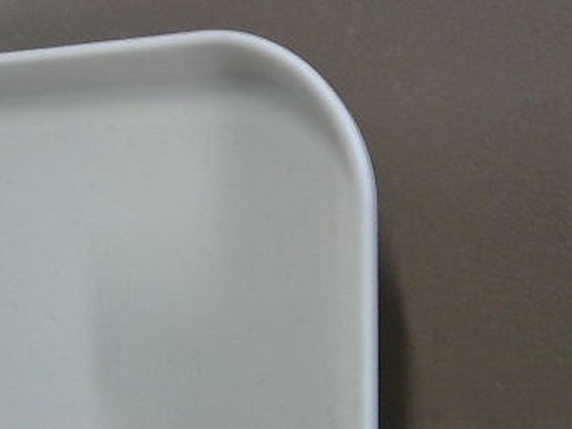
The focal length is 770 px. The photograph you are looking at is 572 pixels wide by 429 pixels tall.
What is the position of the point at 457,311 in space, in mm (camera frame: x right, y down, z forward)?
(43, 24, 193)

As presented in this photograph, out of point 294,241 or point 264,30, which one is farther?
point 264,30

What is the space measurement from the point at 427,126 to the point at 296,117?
1.33 inches

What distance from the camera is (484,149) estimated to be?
186 mm

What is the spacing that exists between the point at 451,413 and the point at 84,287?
3.94 inches

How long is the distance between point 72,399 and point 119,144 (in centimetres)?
6.9

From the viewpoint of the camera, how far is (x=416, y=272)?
196mm

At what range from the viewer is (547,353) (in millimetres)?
184

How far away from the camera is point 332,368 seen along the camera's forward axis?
0.179 metres

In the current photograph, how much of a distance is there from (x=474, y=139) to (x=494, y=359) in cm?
5.5

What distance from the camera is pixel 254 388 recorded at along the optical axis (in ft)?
0.612

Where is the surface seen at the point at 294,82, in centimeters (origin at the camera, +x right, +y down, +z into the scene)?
(0.2, -3.1, 18.4)

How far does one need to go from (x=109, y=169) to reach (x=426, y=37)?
0.087 metres

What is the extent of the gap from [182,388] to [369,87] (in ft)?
0.294

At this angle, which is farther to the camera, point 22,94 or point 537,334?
point 22,94

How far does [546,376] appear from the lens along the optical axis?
18.4 centimetres

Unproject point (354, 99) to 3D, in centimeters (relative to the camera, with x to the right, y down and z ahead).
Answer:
(1.8, -3.0, 20.0)

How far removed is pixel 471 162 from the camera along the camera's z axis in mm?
188

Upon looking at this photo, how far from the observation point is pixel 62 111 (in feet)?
0.675

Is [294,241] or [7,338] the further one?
[7,338]

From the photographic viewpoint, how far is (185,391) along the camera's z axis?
193 millimetres
